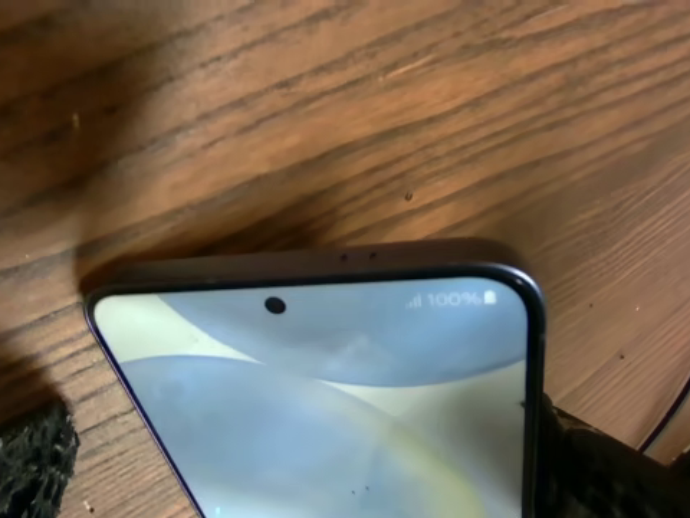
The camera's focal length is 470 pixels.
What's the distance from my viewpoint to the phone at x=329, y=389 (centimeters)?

Looks like 7.8 centimeters.

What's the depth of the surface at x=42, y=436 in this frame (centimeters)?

Approximately 7.9 centimeters.

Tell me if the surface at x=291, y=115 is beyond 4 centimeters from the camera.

yep

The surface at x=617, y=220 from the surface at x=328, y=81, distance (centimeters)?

Approximately 13.6 centimeters.

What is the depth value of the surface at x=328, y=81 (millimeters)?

Roughly 93 millimeters.

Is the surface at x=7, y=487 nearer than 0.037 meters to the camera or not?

nope

